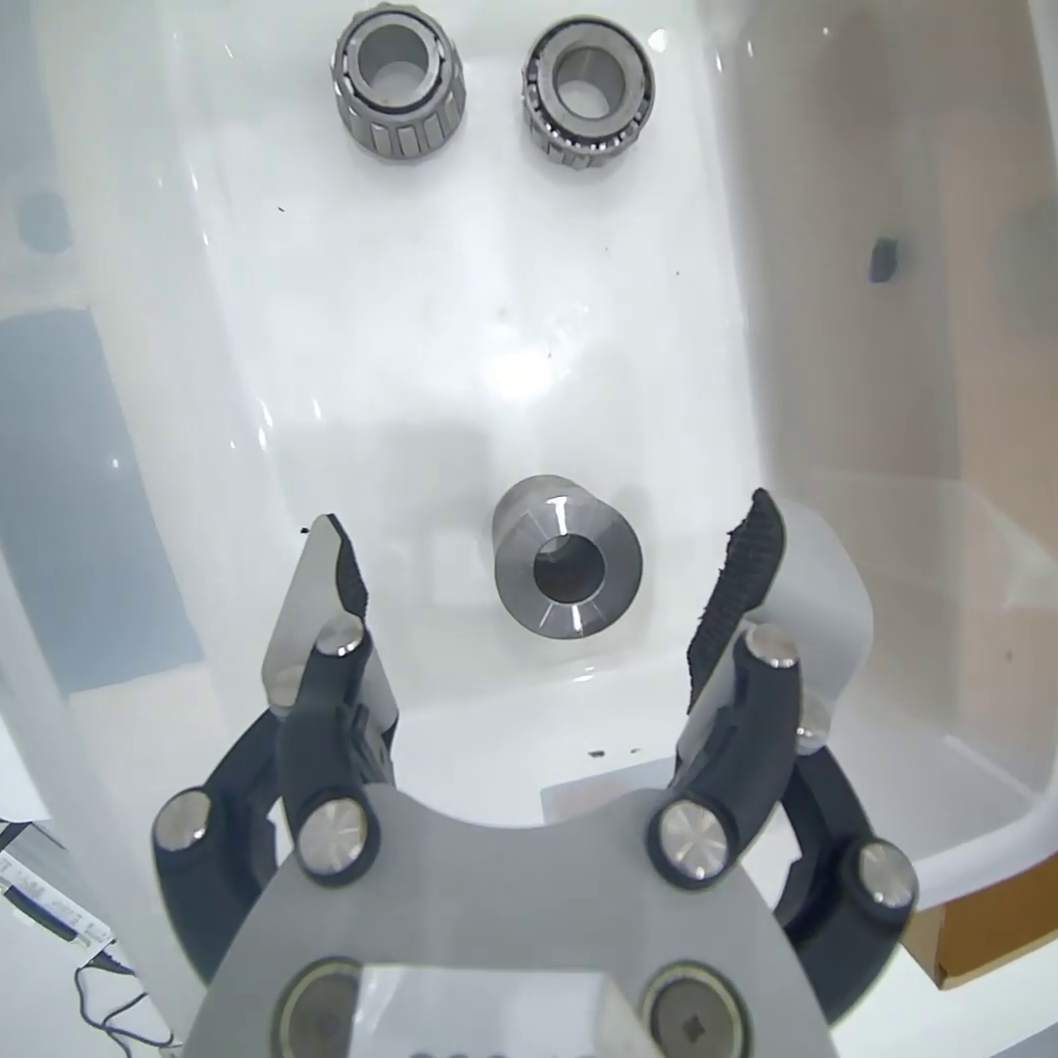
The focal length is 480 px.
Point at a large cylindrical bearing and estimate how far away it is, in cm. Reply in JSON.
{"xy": [397, 115], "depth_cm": 12.8}
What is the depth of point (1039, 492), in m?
0.089
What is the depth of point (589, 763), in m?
0.188
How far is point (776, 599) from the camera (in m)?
0.084
